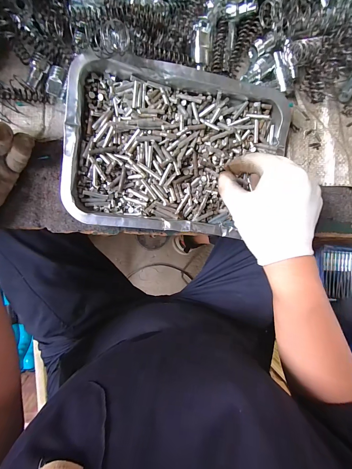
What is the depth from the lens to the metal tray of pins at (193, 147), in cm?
27.5
